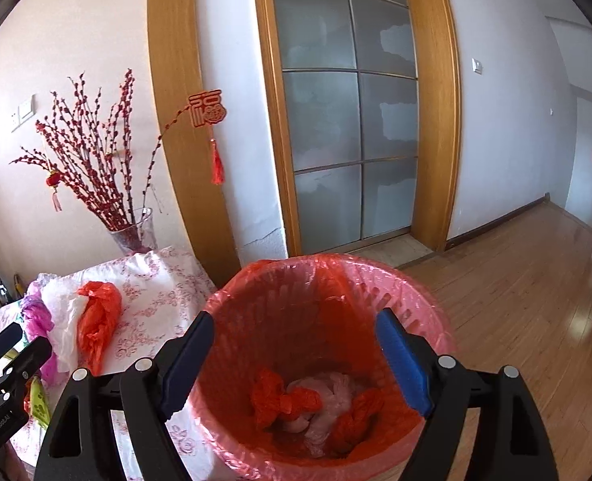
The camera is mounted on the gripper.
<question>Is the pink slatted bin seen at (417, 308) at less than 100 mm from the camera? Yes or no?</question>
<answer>No.</answer>
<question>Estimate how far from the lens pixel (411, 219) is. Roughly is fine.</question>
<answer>About 1585 mm.</answer>
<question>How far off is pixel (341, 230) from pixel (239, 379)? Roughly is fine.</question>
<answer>About 1234 mm.</answer>
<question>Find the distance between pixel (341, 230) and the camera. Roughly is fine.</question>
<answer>About 1443 mm.</answer>
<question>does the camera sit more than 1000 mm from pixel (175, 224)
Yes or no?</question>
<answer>No.</answer>
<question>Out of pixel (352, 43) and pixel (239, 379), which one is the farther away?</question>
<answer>Pixel (352, 43).</answer>
